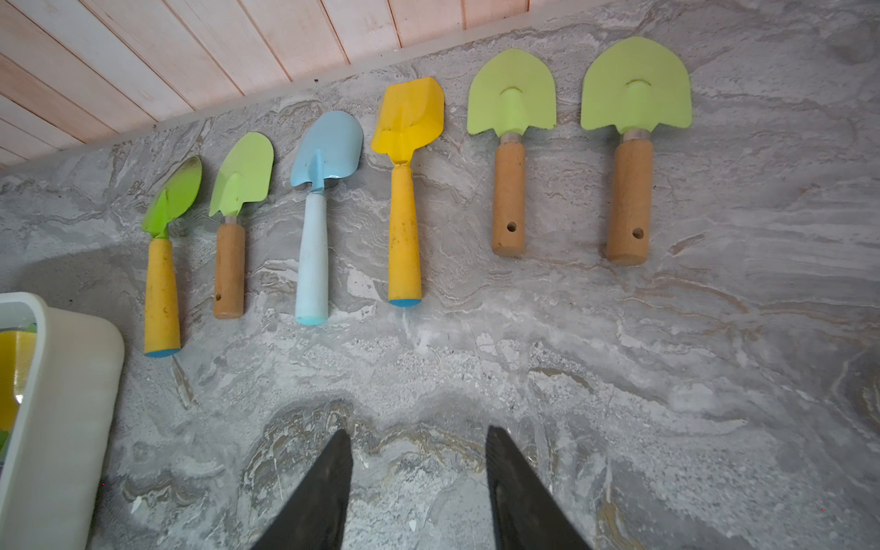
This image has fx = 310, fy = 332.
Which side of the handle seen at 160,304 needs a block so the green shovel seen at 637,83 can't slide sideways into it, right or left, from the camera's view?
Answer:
right
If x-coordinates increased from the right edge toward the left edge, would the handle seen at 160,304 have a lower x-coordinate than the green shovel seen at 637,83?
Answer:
no
